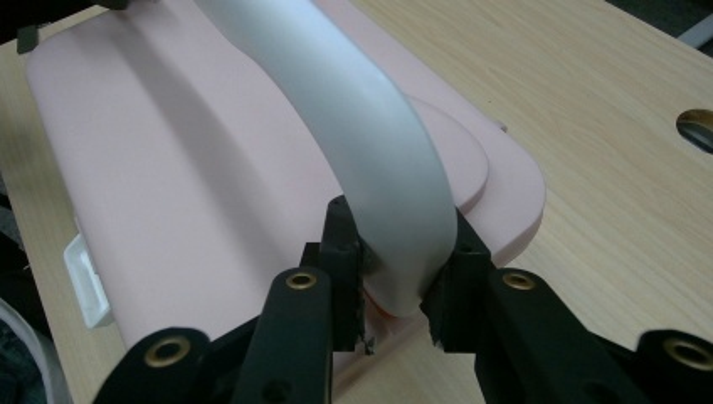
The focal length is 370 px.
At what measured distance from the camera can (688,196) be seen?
0.933 ft

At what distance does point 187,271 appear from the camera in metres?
0.111

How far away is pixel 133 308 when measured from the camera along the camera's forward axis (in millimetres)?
104

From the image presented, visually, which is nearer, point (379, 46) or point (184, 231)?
point (184, 231)

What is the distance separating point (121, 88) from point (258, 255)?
0.121 metres

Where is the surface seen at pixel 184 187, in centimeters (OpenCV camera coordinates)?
(-6.4, -0.5, 13.6)

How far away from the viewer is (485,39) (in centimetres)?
37.7

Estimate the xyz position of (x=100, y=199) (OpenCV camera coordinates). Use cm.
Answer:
(-9.5, -0.1, 13.5)

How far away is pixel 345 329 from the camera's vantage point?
0.255 feet

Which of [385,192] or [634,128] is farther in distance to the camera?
[634,128]

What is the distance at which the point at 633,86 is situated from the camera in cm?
33.8

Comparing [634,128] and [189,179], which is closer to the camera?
[189,179]

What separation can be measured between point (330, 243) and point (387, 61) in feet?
0.445

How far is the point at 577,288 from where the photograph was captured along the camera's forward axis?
25.6 cm

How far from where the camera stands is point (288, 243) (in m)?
0.115

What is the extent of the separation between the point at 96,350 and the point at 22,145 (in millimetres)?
225

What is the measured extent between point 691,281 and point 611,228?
0.193ft
